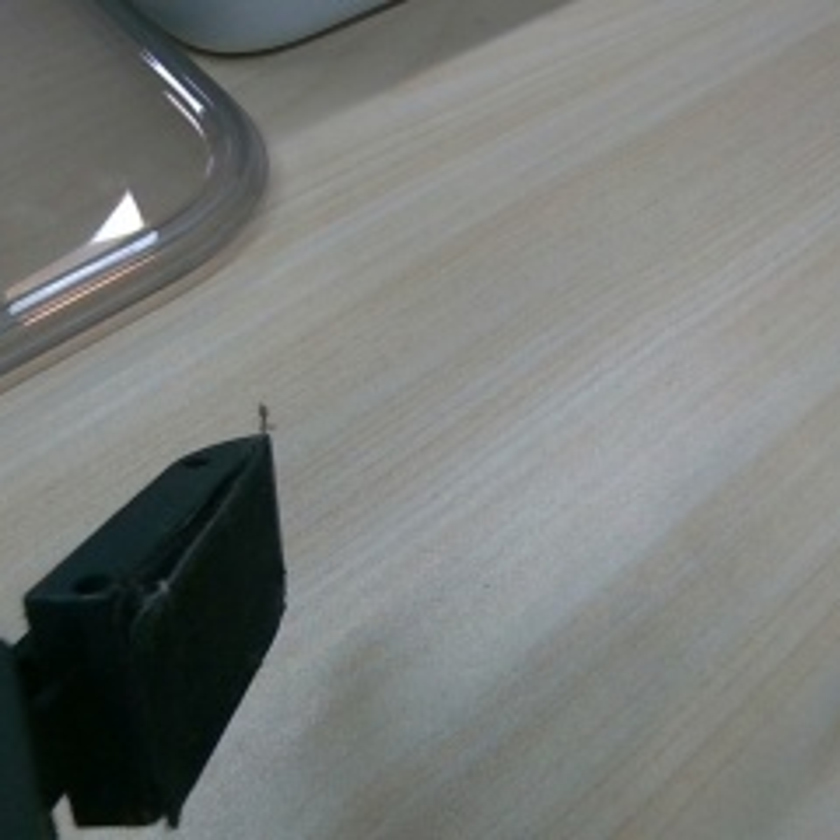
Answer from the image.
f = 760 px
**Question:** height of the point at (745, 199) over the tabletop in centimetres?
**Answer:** 0.0

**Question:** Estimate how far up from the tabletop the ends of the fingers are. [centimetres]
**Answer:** 2.7

